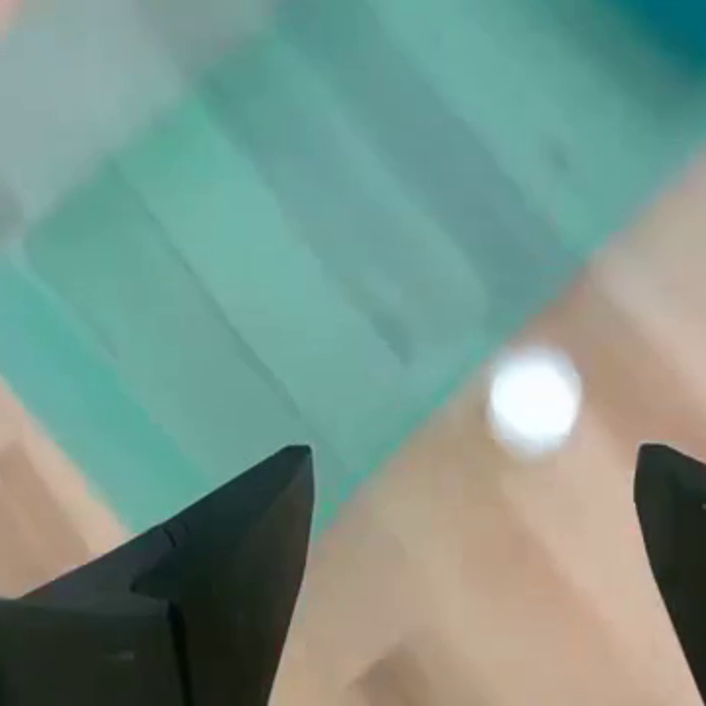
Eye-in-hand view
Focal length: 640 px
In image terms, the vertical direction the green bin near (302, 216) must move to reach the white-capped bottle is down.
To place the white-capped bottle at the green bin near (302, 216), the robot would have to move it horizontally to the left in the image.
